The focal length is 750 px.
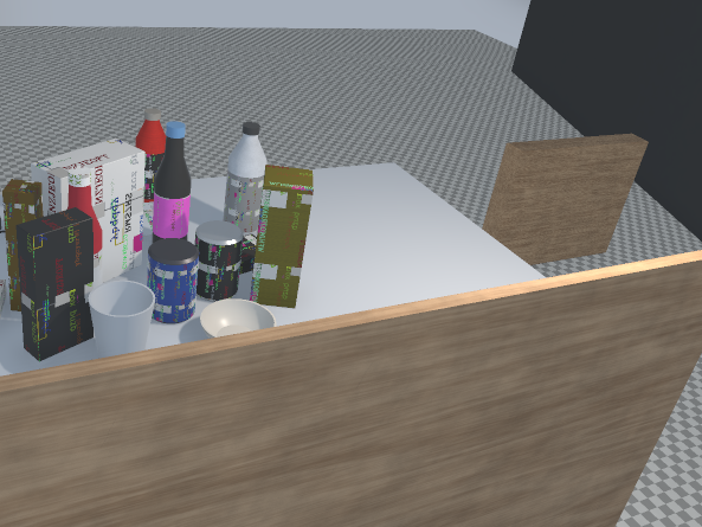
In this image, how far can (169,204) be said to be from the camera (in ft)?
3.95

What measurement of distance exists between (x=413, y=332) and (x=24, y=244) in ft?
1.60

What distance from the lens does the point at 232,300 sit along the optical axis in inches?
44.39

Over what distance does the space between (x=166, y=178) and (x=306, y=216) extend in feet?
0.82

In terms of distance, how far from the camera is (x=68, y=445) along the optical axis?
668 mm

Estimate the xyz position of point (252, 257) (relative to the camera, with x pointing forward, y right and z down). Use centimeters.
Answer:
(125.8, -16.5, -1.0)

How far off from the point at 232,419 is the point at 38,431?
19.2 cm

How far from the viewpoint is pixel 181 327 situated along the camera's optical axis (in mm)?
1103

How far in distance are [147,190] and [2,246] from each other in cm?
28.9

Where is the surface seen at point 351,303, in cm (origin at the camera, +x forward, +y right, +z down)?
(123.6, -0.1, 6.6)

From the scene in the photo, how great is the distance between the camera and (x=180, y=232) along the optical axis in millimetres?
1241

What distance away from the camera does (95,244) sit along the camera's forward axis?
1015mm

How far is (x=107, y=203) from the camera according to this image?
110.2 centimetres

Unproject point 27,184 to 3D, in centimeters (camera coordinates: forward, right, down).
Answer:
(99.4, -44.1, -10.8)

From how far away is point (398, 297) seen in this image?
127.7 cm

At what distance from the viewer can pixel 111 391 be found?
0.66 meters

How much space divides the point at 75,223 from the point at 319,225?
0.60m
